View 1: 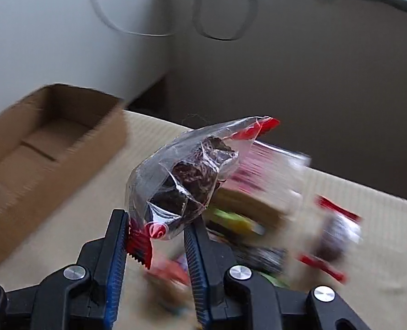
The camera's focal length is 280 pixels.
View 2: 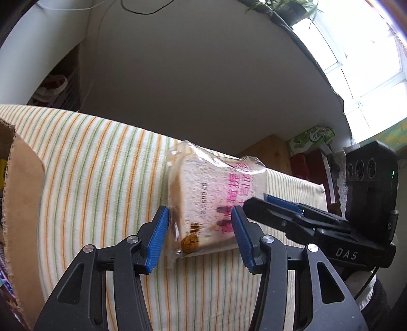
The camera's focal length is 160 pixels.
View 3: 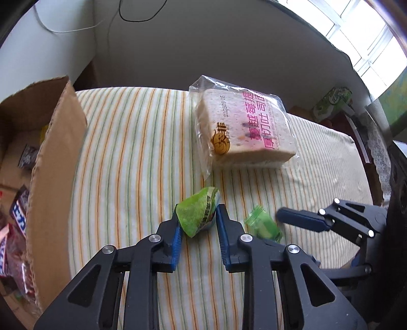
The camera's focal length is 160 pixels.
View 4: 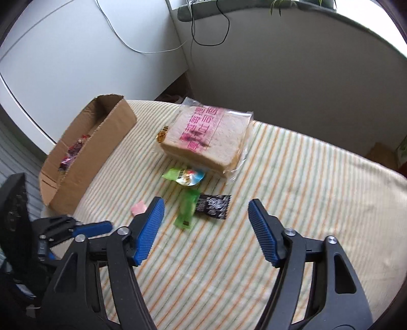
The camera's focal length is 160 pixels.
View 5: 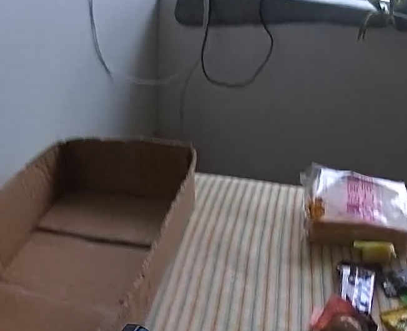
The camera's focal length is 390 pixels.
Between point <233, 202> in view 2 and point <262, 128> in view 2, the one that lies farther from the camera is point <262, 128> in view 2.
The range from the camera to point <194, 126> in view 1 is 88.9cm.
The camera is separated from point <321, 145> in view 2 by 65.1cm.
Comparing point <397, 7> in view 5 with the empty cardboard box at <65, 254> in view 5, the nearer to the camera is the empty cardboard box at <65, 254> in view 5.
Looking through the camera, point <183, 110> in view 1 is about 86.9cm away.
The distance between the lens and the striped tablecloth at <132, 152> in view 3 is 13.2cm.
